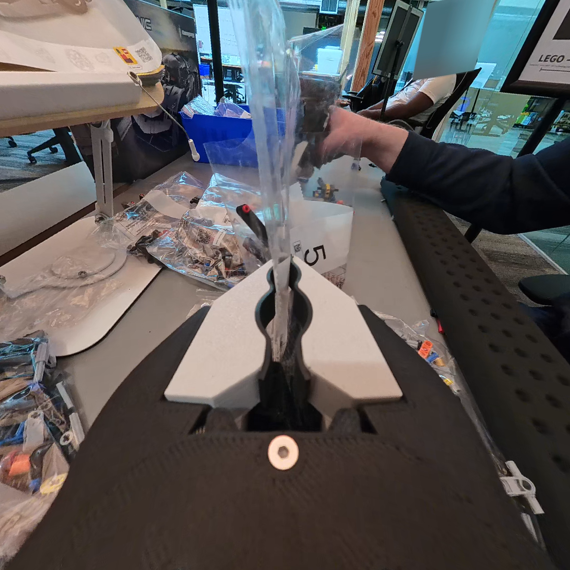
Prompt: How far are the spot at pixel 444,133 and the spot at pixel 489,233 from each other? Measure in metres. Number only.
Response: 2.901

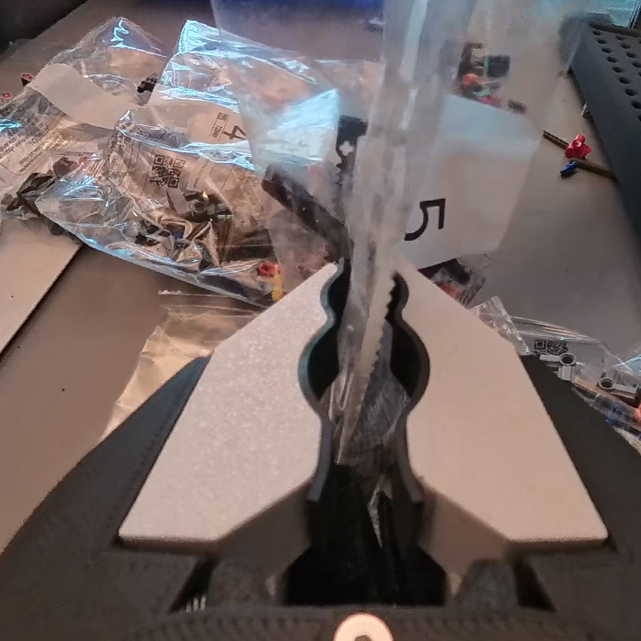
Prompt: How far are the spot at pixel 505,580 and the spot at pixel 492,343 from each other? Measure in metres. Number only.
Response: 0.049

